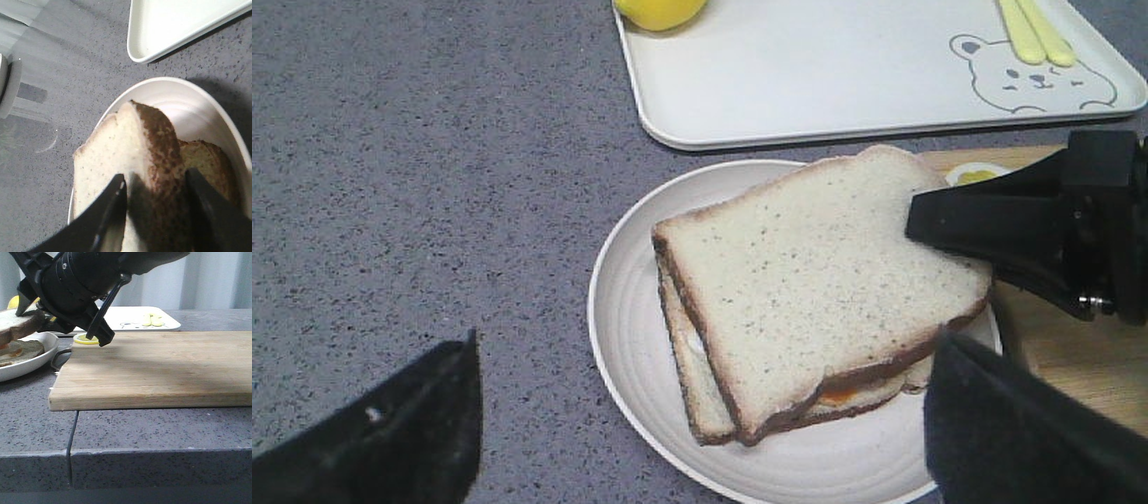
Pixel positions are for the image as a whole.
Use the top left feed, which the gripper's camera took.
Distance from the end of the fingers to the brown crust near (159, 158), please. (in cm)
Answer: 1.8 centimetres
